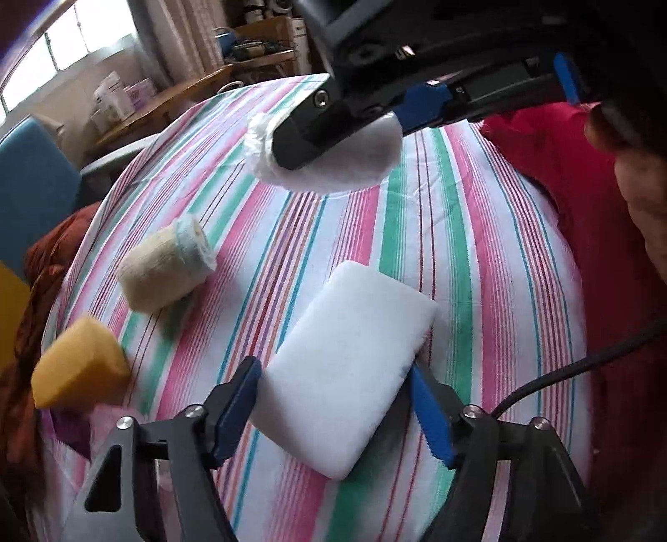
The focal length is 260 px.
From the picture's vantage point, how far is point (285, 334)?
5.45 inches

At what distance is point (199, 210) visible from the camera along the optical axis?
20.5 centimetres

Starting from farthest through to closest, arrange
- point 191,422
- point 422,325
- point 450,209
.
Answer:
point 450,209 > point 422,325 > point 191,422

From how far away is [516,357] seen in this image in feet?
0.37

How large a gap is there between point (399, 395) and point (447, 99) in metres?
0.13

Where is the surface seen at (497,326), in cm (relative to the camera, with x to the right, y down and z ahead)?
(9.4, 2.0, 12.3)

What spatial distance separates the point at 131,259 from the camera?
0.13 m

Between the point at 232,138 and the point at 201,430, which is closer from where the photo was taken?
the point at 201,430

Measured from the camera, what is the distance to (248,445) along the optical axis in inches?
4.30

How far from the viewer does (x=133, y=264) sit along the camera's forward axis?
0.419 ft

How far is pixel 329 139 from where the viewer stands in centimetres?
6.6

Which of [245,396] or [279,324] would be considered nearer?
[245,396]

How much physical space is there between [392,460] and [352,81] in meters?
0.14

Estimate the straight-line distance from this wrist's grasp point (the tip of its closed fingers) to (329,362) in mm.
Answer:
24

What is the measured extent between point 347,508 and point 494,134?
0.32m

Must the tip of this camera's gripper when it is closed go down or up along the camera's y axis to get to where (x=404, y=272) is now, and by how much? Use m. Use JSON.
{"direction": "up", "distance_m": 0.046}

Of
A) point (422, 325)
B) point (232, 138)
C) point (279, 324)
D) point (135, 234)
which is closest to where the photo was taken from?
point (422, 325)

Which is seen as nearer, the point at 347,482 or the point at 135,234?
the point at 347,482

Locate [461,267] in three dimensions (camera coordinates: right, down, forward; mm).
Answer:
(81, -15, 145)

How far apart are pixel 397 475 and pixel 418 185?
7.81 inches

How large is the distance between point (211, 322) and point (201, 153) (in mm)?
251

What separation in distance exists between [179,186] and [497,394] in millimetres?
335

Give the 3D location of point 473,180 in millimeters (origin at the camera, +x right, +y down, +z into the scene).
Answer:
(125, -99, 185)

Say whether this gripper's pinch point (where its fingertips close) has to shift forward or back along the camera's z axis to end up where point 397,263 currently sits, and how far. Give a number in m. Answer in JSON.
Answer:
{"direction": "forward", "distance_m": 0.022}

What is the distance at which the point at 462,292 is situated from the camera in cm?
13.6

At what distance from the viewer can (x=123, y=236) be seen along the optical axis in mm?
206

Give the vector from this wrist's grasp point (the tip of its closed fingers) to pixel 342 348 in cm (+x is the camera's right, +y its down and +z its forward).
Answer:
(0.5, -1.0, -2.1)
